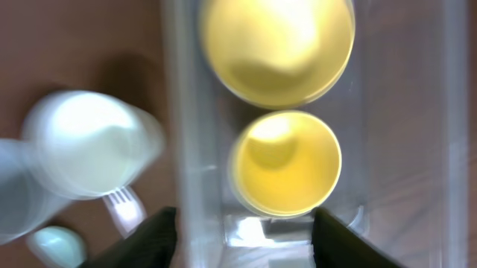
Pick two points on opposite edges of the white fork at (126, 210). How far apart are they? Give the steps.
Actual size ≈ 3.7 cm
Edge pixels: (112, 218), (141, 203)
Size in pixels = √((141 - 112)² + (218 - 203)²) = 33 px
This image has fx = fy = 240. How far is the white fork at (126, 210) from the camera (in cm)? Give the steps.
Depth = focal length × actual size / size in pixels = 240 × 3.7 / 33 = 26.9 cm
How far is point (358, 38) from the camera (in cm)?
26.2
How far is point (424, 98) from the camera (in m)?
0.265
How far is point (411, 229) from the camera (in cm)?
27.2
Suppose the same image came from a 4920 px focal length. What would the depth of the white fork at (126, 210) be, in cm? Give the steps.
Depth = focal length × actual size / size in pixels = 4920 × 3.7 / 33 = 551.6 cm
